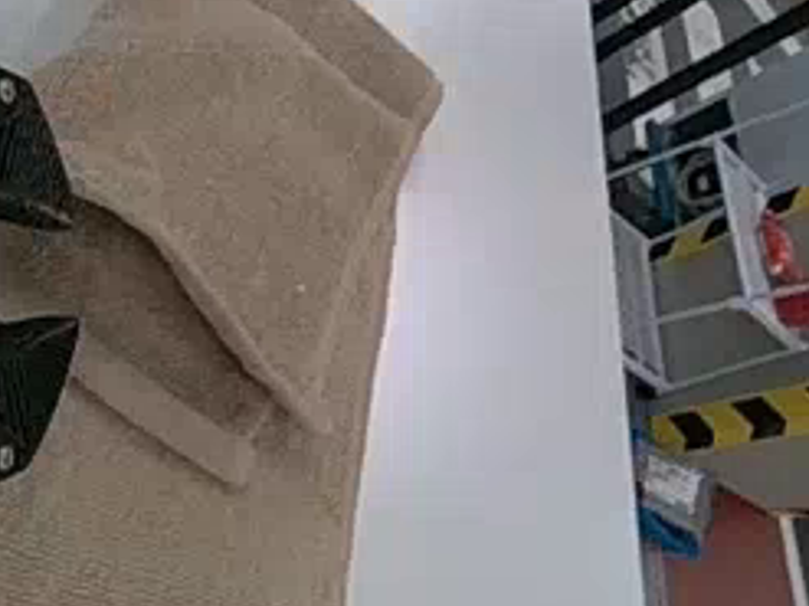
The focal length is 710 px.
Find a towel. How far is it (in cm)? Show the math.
Location: (237, 99)
Edge pixels: (60, 60), (346, 290)
Span in the image = sqrt((346 - 60)^2 + (290 - 60)^2) = 367 px
Physical span: about 15.1 cm
Distance = focal length * physical span / span in the image = 710 * 15.1 / 367 = 29.2 cm
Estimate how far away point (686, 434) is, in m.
2.140
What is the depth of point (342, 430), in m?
0.303
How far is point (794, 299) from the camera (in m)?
1.824
